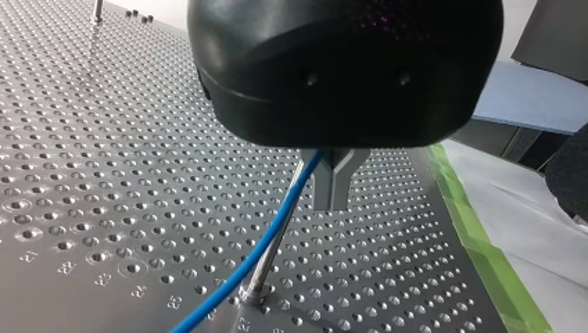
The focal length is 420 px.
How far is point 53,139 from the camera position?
0.33 meters

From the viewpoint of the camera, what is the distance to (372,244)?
14.12 inches

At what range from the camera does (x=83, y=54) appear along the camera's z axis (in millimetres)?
509

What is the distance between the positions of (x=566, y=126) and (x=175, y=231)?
32.79 inches

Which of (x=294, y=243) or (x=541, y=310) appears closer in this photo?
(x=294, y=243)

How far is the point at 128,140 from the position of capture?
367 millimetres

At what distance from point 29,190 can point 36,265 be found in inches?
2.73

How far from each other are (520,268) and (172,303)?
1.144 feet

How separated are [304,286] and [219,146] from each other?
19.6cm

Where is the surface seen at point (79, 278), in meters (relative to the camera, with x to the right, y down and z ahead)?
(-0.115, 0.052, 0.223)

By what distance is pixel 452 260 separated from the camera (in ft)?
1.27

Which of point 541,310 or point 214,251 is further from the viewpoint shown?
point 541,310

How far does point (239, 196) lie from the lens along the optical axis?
14.06 inches

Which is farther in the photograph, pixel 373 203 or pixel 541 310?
pixel 373 203

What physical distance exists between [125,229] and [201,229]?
0.05m

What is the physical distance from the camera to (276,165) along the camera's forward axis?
1.413 ft

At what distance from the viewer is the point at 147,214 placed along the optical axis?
0.29 metres

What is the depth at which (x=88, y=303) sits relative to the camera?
212mm

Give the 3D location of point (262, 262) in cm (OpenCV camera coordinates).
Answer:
(-2.1, 4.8, 24.5)

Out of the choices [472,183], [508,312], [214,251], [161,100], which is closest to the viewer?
[214,251]

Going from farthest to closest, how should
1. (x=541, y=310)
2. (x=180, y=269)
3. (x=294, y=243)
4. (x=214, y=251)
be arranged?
1. (x=541, y=310)
2. (x=294, y=243)
3. (x=214, y=251)
4. (x=180, y=269)

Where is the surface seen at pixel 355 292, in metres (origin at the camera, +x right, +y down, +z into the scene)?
(0.040, 0.079, 0.295)

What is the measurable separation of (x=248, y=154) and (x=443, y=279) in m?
0.22
